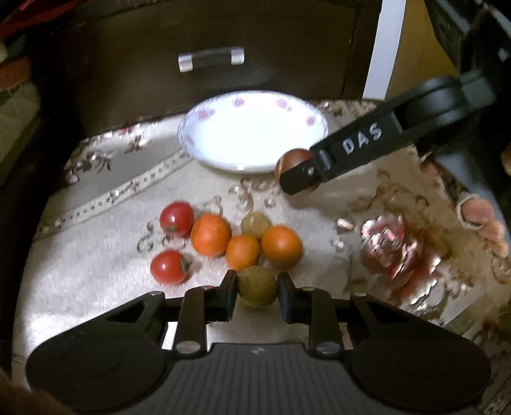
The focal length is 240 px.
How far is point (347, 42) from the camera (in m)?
0.281
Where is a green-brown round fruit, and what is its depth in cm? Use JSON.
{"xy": [257, 286], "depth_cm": 13.7}
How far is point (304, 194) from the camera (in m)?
0.239
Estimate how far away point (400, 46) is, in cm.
59.3
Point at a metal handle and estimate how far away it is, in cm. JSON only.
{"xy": [210, 58], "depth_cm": 25.9}
